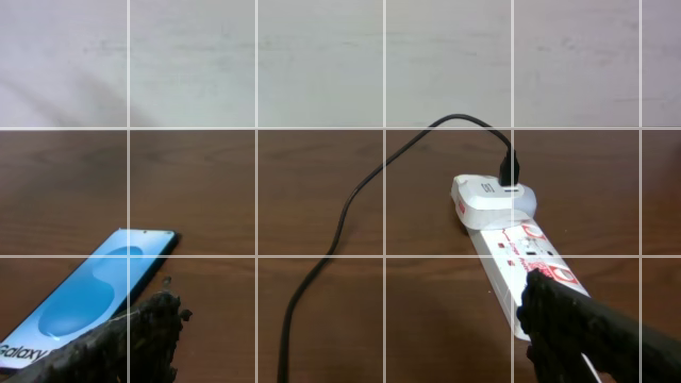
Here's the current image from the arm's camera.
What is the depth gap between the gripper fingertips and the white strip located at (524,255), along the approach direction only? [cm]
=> 17.8 centimeters
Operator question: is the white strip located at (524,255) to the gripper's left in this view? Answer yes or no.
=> no
